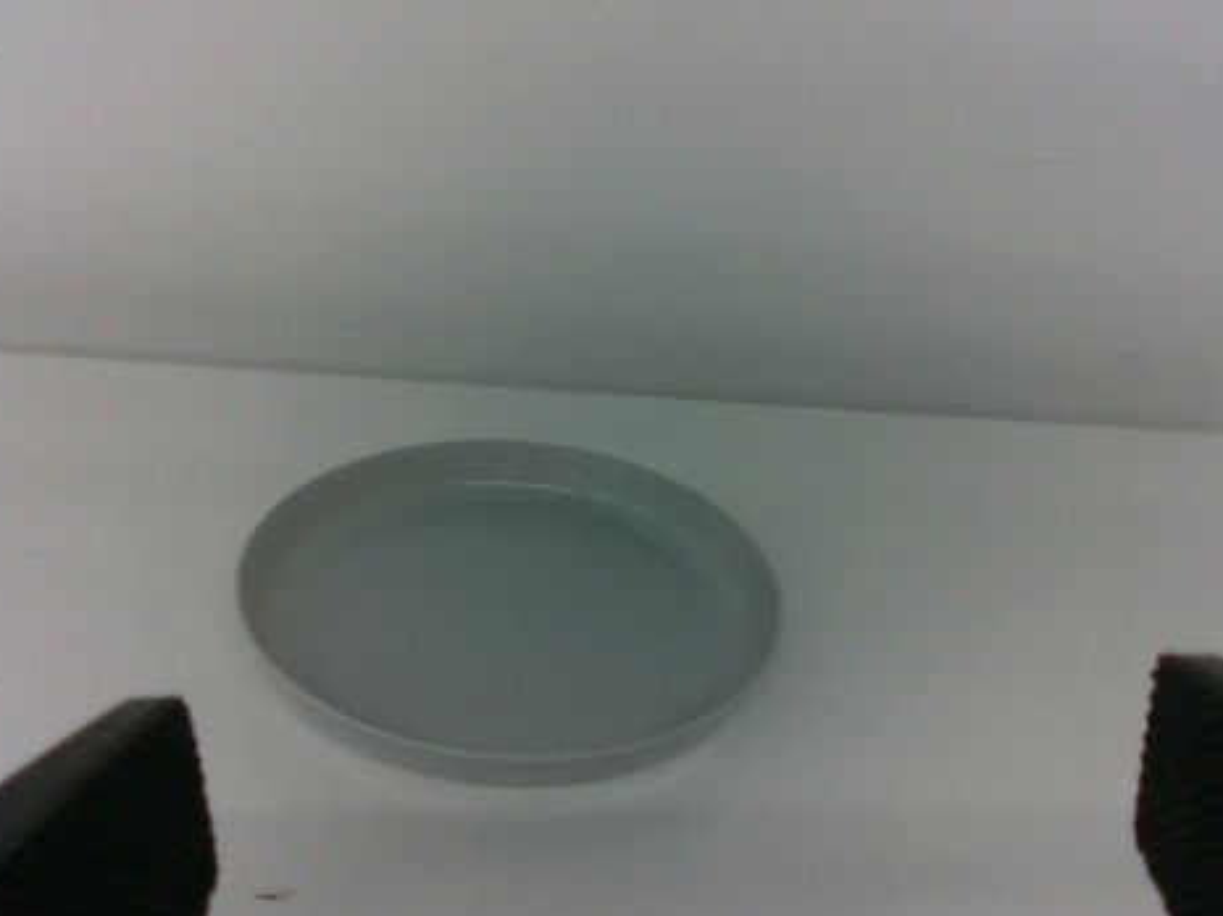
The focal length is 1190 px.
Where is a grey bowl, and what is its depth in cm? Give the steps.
Position in the image: (514, 604)
Endpoints: (243, 613), (777, 613)
Apparent size = 777 − 243 = 534 px
Actual size ≈ 18.7 cm
Distance = focal length × actual size / apparent size = 1190 × 18.7 / 534 = 41.7 cm
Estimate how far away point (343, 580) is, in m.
0.431
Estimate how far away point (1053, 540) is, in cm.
52.5
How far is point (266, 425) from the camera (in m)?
0.523
